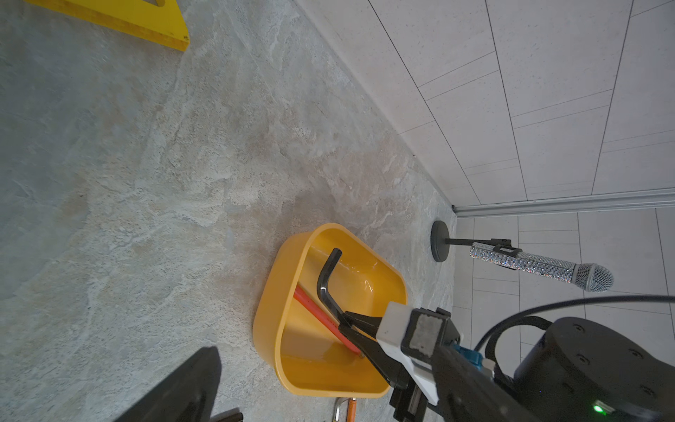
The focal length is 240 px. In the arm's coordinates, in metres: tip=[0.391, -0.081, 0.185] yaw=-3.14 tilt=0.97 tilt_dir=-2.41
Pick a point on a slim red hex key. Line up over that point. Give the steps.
Slim red hex key: at (317, 314)
Where the gripper would land: (185, 298)
Offset right in the picture ≈ 0.152 m
Offset up in the picture ≈ -0.039 m
Picture right, in the arm's axes = (cos(yaw), sin(yaw)) = (cos(-3.14), sin(-3.14)) = (-1.000, -0.002)
Picture up, in the arm's axes = (-sin(yaw), cos(yaw)) = (0.002, -1.000)
Move = offset right * picture right + offset up * picture up = 0.152 * (-1.000, -0.002) + (-0.039) * (0.002, -1.000) = (-0.152, 0.039) m
Goal = tip + move = (0.391, -0.081) + (-0.152, 0.039) = (0.239, -0.042) m
Distance to move = sqrt((-0.152)^2 + 0.039^2) = 0.157 m
Lined up before the move (within 0.02 m)? 0.157 >= 0.02, so no
